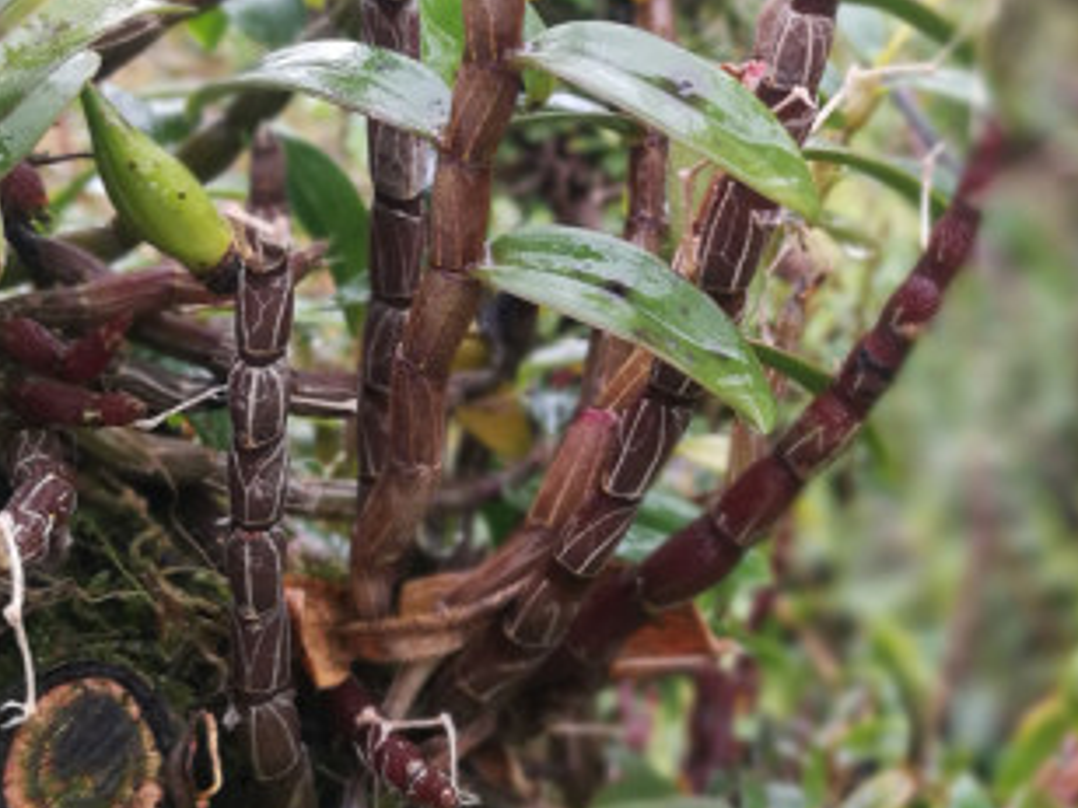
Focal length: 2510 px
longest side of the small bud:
3.8 cm.
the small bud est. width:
1.3 cm.
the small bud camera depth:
42.3 cm.
